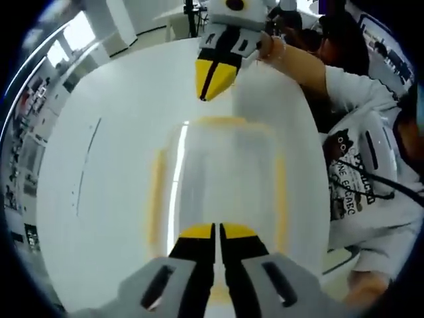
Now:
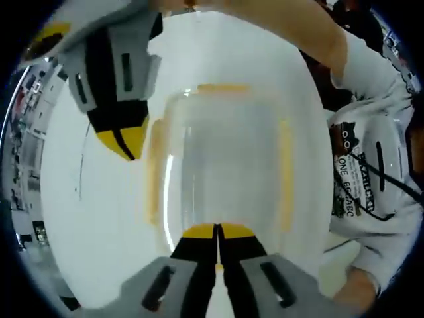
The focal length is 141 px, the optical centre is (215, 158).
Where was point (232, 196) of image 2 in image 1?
[232, 212]
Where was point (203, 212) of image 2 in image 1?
hidden
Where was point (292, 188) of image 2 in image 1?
[290, 203]
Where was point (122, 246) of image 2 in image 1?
[119, 259]
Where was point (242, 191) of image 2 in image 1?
[241, 207]
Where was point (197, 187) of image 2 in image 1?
[197, 203]
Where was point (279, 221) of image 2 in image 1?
[278, 235]
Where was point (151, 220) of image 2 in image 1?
[150, 234]
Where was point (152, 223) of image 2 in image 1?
[151, 237]
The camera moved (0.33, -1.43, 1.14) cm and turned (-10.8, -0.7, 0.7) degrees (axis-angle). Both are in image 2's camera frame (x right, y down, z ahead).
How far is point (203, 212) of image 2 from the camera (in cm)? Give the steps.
Match in image 1: hidden, so can't triangulate
Depth ≈ 20.2 cm
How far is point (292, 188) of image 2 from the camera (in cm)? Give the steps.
Match in image 1: (290, 203)
Lens distortion: too large to triangulate
Depth ≈ 19.7 cm
